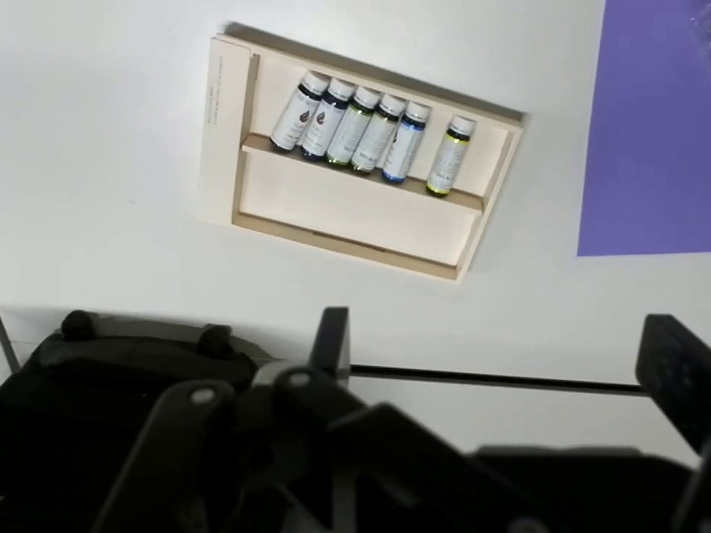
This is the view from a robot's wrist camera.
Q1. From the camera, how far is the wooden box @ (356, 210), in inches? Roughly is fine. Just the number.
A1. 22

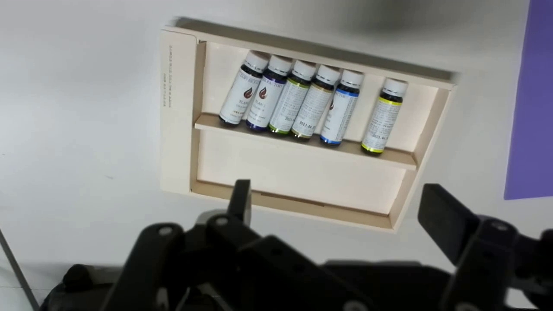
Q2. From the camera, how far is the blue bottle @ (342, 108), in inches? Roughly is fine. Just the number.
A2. 13

